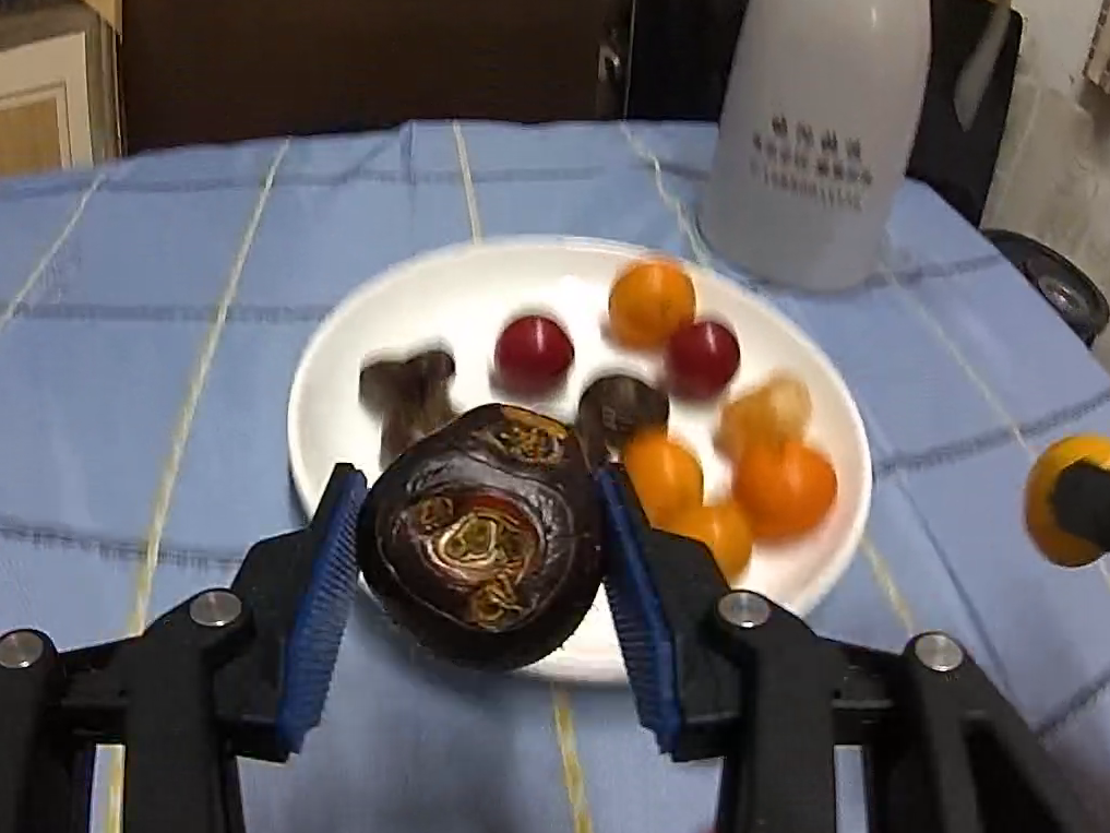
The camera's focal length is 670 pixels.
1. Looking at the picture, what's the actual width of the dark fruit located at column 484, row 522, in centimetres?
4.1 cm, roughly.
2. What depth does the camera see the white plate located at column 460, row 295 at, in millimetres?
Roughly 363 mm.
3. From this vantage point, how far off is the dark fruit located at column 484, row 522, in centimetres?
The dark fruit located at column 484, row 522 sits about 10.3 cm away.
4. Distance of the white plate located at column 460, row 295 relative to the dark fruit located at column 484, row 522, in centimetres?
Estimated: 26.4 cm.
